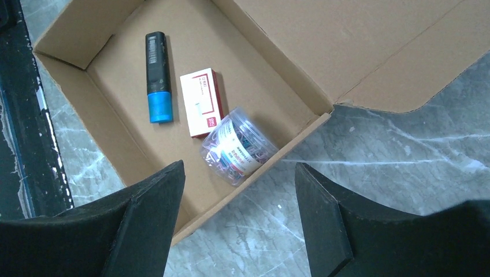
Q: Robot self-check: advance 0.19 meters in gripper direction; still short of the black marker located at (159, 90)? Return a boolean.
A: False
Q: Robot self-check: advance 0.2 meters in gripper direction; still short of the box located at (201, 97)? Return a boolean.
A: False
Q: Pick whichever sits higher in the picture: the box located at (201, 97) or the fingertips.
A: In the picture, the box located at (201, 97) appears higher than the fingertips.
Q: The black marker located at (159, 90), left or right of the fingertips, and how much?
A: About 9.5 centimeters to the left.
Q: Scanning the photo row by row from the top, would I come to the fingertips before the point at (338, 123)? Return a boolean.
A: False.
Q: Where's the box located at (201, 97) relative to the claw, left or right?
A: Confirmed: left.
